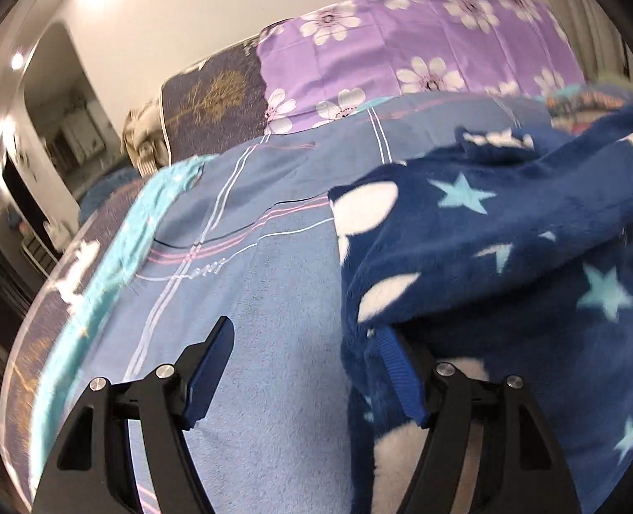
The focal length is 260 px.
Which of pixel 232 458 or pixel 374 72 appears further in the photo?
pixel 374 72

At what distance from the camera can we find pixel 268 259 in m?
0.25

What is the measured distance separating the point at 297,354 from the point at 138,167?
1.13m

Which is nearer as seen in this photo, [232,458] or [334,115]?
[232,458]

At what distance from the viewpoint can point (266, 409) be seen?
0.14 meters

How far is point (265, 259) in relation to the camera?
25.4 centimetres

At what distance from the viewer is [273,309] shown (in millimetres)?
200

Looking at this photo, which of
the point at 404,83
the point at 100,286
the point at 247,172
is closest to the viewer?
the point at 100,286

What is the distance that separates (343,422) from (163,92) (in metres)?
1.33

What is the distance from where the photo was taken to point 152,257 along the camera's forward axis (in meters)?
0.37

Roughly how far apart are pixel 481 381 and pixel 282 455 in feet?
0.36

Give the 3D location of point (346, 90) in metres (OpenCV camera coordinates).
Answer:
(0.105, -0.560, 0.737)

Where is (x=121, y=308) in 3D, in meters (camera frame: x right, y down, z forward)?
(-0.289, 0.079, 0.297)

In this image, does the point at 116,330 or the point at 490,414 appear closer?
the point at 490,414

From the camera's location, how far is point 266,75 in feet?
2.60

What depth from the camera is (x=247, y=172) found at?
19.28 inches

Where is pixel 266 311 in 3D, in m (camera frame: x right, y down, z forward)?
(-0.040, 0.043, 0.201)

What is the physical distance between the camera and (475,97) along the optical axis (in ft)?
1.38

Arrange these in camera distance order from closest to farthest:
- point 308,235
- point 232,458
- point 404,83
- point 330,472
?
point 330,472, point 232,458, point 308,235, point 404,83

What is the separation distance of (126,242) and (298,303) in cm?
42.7

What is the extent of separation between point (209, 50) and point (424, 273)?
4.227 ft

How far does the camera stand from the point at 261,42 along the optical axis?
29.72 inches
